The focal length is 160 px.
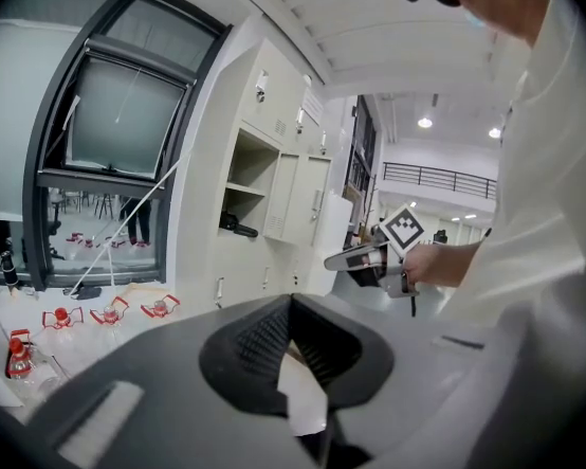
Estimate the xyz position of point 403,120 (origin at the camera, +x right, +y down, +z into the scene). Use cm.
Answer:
(405.9, -399.4, 427.2)

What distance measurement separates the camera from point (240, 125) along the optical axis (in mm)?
490

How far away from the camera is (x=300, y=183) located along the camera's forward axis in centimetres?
69.5

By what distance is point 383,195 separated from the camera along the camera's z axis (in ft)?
20.11

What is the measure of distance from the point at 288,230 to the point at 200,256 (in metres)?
0.39

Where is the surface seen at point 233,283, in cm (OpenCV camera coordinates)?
(-26.4, 22.2, 67.7)

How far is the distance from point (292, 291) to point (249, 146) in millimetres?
987

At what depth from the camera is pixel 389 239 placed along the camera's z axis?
0.805 feet

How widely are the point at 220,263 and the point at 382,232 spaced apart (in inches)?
22.39

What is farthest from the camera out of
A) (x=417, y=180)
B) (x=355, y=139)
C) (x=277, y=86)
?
(x=417, y=180)

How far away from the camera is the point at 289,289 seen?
3.601 feet

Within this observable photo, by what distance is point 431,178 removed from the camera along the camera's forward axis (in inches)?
195.85

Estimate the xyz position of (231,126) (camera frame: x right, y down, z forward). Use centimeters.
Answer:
(-22.1, -38.6, 47.2)

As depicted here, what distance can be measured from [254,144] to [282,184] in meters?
0.24

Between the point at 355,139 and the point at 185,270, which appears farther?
the point at 355,139

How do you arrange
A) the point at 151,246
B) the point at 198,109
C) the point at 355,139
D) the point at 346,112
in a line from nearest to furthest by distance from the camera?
the point at 198,109
the point at 151,246
the point at 346,112
the point at 355,139

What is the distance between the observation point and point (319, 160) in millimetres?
663

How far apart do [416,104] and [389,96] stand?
897 mm

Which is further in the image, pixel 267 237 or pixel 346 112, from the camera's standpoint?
pixel 346 112

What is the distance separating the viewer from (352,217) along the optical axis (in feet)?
9.63

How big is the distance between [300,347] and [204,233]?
57.1 centimetres

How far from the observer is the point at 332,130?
40.52 inches

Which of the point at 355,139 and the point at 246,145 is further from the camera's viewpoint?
the point at 355,139
